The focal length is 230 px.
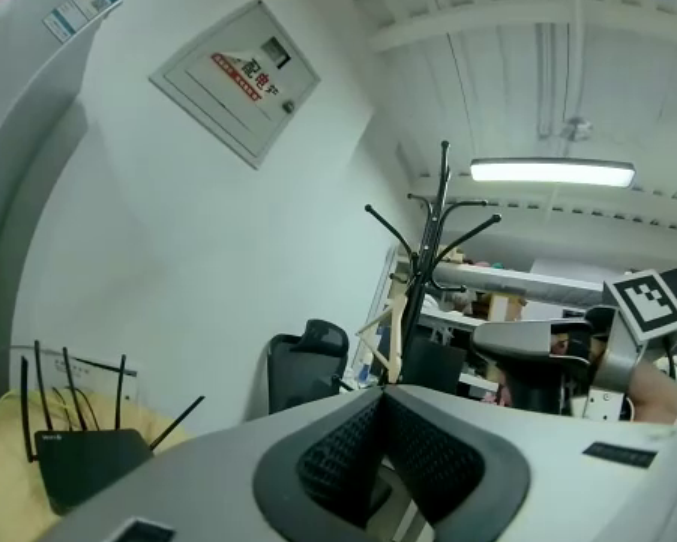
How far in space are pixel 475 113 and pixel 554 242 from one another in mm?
1601

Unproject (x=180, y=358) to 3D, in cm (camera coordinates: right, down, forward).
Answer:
(-55.3, 29.5, 71.0)

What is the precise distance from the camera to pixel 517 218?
203.3cm

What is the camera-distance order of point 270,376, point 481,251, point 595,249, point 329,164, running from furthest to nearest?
1. point 481,251
2. point 595,249
3. point 329,164
4. point 270,376

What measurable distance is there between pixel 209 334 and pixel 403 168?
2.161 metres

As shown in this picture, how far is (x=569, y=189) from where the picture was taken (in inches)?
56.71

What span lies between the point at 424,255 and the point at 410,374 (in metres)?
1.218

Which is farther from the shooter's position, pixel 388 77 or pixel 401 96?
pixel 401 96

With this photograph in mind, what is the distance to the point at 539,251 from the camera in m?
1.981

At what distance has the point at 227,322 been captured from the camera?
0.839m

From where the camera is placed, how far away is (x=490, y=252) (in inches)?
98.93

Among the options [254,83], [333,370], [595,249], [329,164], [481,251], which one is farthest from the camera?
[481,251]

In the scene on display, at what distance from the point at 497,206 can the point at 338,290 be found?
215.8 centimetres

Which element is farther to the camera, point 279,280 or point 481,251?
point 481,251

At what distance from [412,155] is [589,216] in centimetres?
212.9

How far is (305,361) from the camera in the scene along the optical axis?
1.122m

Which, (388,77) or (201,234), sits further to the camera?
(388,77)

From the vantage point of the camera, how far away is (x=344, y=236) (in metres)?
1.570

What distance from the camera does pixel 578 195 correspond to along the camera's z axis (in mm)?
1388

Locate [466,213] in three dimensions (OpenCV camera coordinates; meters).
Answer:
(1.535, -0.710, 2.432)

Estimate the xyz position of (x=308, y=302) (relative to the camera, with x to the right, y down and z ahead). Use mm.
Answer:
(-154, 159, 1162)

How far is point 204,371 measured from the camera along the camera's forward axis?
30.76 inches

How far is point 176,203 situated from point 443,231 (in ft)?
8.646
